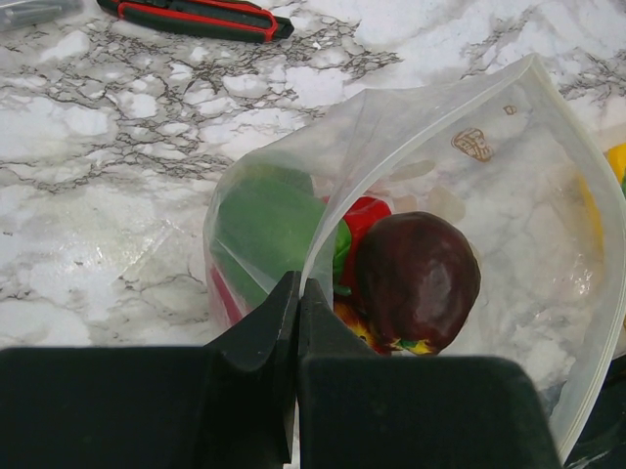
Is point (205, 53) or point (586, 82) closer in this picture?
point (205, 53)

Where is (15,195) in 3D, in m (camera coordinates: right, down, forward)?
(-0.232, -0.033, 0.292)

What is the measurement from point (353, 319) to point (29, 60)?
12.70 inches

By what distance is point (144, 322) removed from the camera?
1.016 ft

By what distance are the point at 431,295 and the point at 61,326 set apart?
0.908ft

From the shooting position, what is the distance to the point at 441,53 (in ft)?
1.34

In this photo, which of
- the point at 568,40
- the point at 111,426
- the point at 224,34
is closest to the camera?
the point at 111,426

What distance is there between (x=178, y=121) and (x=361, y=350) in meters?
0.31

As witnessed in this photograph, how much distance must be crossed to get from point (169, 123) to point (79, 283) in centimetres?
15.0

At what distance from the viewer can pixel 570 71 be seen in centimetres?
45.6

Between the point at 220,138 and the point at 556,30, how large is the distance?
1.387 ft

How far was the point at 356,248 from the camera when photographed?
245 mm

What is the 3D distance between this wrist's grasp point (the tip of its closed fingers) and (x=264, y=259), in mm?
67

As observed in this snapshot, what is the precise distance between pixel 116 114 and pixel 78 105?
0.096 feet

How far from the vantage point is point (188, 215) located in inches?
12.81

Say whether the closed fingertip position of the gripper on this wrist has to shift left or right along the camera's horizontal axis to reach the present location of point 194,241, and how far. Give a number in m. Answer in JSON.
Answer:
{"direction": "left", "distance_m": 0.097}

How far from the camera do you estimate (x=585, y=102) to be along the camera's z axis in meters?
0.46

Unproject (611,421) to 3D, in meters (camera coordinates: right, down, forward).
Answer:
(0.339, 0.209, 0.435)

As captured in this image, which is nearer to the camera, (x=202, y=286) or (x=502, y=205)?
(x=202, y=286)

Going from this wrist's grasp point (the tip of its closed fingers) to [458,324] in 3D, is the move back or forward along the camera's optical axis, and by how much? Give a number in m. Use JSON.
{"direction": "forward", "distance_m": 0.062}

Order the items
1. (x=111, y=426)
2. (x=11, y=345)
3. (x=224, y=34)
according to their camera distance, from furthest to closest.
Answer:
(x=224, y=34) > (x=11, y=345) > (x=111, y=426)

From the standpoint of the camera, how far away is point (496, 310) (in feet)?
1.34

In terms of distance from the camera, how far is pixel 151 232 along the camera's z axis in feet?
1.04

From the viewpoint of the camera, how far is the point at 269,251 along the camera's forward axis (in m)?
0.21

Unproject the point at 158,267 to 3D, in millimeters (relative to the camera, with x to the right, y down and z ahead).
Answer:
(-130, 23, 316)

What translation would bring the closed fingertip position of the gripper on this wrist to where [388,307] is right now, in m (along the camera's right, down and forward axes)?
(0.047, 0.019, 0.064)

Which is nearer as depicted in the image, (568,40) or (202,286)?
(202,286)
